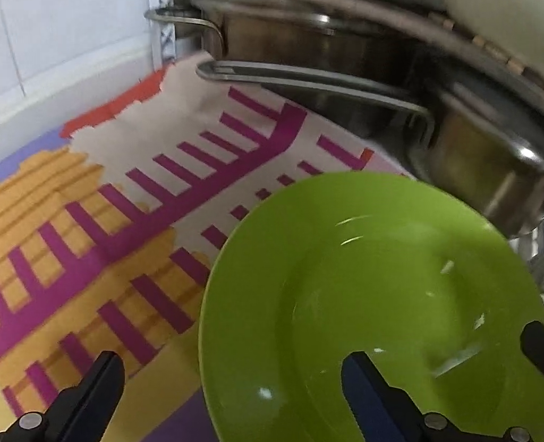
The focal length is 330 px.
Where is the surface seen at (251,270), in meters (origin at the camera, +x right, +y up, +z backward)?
(-0.009, -0.023, -0.148)

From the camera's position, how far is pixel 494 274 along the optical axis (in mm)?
176

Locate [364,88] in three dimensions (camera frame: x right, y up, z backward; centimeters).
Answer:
(6.2, 8.8, -19.7)

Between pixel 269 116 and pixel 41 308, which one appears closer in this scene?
pixel 41 308

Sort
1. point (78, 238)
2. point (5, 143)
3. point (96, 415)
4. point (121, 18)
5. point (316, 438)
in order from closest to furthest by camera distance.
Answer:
point (96, 415) → point (316, 438) → point (78, 238) → point (5, 143) → point (121, 18)

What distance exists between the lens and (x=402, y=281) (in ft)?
0.57

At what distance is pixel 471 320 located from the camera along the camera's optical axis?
0.533ft

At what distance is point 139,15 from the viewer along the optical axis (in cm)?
25.1

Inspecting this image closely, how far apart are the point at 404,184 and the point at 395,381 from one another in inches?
4.96

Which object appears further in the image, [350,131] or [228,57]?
[350,131]

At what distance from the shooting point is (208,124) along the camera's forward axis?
0.26m

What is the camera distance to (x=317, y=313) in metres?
0.15

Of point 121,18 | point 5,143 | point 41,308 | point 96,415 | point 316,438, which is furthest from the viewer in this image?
point 121,18

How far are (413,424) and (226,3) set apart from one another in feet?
0.83

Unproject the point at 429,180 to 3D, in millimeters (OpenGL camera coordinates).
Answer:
(121, 34, -230)

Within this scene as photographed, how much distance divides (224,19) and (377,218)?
17.3 centimetres

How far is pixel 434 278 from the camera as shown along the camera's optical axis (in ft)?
0.59

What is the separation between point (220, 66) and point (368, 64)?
10.6 cm

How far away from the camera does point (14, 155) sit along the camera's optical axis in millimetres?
199

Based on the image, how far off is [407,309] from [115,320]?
5.97 inches

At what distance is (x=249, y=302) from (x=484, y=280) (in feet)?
0.50

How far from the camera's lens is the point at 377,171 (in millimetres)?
227

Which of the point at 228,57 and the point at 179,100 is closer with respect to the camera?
the point at 228,57
